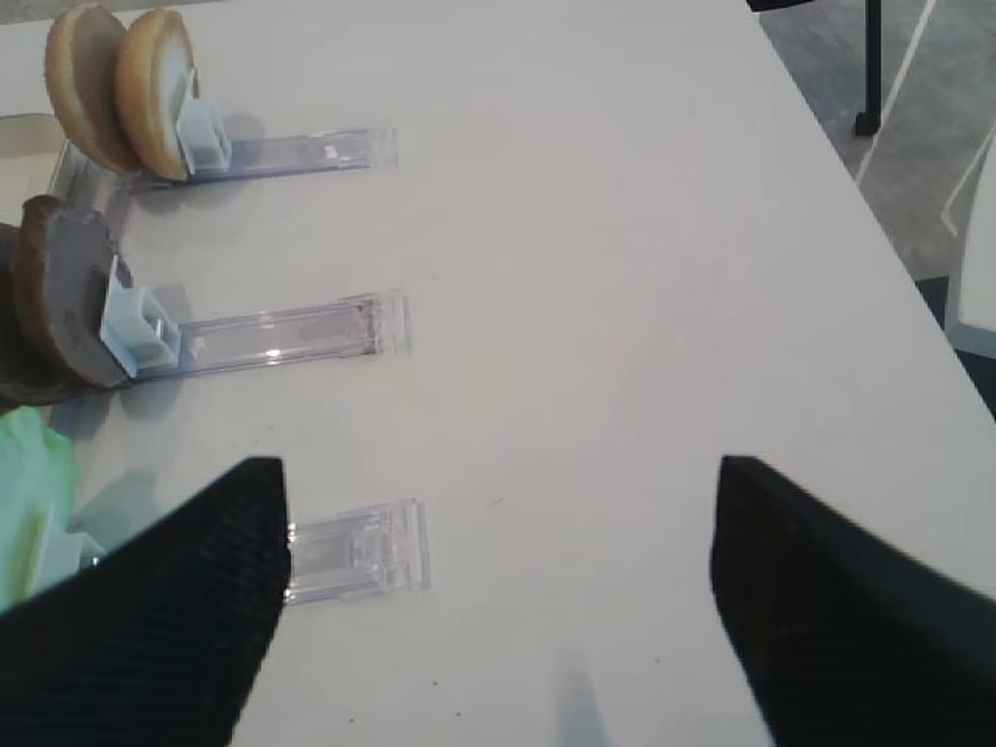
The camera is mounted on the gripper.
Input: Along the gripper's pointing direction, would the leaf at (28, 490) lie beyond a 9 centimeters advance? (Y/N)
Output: Y
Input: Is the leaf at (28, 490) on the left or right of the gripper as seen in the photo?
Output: Left, judging by the image.
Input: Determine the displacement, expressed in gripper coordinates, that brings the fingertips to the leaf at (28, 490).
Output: Move the gripper 16.5 centimeters left, 7.6 centimeters down and 12.8 centimeters forward.
